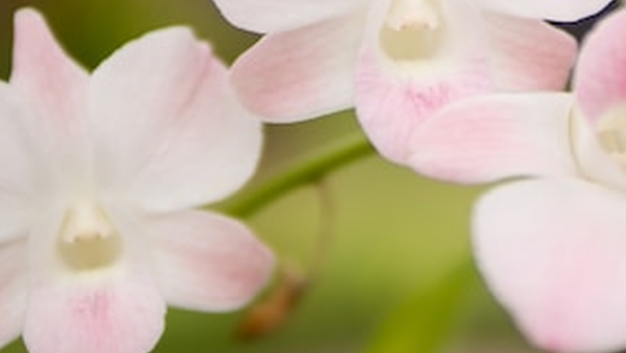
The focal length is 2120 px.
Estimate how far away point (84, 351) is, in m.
0.301
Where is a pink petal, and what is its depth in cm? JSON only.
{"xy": [585, 263], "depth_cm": 26.6}
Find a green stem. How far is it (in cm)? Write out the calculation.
Location: (298, 177)
Edge pixels: (223, 212), (371, 142)
Apparent span = √((371 - 223)² + (212 - 142)²) = 164 px
Actual span ≈ 2.7 cm
Distance = focal length · actual span / apparent span = 2120 · 2.7 / 164 = 34.9 cm
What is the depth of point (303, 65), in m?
0.308
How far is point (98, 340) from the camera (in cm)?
30.2
